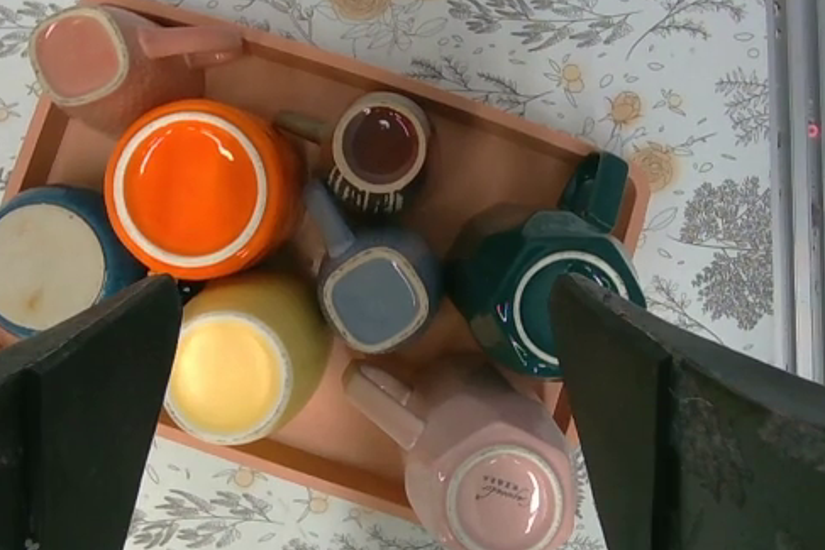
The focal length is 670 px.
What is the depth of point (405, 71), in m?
0.40
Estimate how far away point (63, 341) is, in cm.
10.3
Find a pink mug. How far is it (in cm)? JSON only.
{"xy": [490, 476], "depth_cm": 26.9}
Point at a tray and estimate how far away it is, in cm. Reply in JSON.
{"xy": [493, 158], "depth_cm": 38.0}
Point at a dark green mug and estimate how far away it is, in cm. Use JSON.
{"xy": [514, 251], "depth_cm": 27.7}
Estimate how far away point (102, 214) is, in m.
0.33
